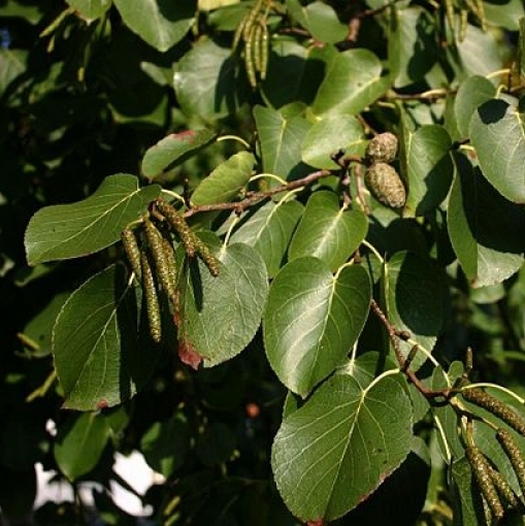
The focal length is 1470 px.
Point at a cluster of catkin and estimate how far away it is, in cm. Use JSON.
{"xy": [161, 258], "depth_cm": 57.3}
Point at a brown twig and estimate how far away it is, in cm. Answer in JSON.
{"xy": [258, 195], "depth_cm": 66.3}
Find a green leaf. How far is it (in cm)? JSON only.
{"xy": [341, 446], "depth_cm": 59.8}
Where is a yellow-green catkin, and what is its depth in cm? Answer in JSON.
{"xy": [151, 299], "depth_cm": 57.4}
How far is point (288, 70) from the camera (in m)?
0.778
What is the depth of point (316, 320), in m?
0.633
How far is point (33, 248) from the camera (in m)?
0.604
